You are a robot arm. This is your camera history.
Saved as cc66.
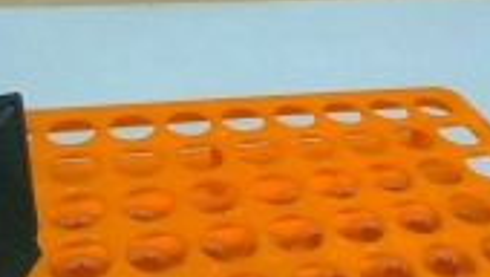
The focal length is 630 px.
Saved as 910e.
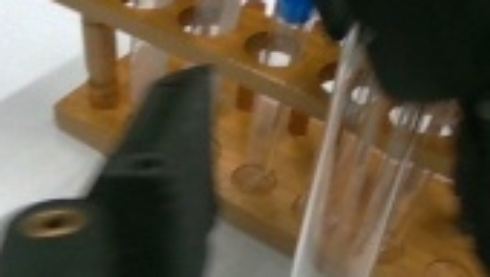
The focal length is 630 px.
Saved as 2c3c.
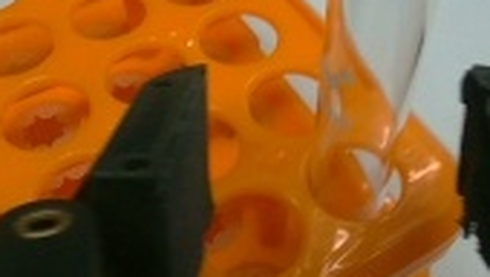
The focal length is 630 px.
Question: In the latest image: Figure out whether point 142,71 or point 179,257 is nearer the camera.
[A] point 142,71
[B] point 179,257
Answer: [B] point 179,257

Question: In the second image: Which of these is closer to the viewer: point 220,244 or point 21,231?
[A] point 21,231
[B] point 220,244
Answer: [A] point 21,231

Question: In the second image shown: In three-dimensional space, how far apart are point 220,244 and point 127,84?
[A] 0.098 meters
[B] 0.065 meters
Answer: [A] 0.098 meters

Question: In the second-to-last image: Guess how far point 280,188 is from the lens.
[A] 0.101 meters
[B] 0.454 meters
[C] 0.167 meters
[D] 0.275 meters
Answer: [D] 0.275 meters

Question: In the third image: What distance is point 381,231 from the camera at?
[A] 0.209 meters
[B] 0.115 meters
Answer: [B] 0.115 meters

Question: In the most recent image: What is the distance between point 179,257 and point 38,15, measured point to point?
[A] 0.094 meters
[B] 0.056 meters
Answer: [A] 0.094 meters

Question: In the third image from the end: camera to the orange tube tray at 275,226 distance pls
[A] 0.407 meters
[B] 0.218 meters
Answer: [B] 0.218 meters

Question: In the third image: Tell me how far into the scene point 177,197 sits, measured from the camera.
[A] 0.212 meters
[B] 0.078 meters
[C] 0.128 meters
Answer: [B] 0.078 meters

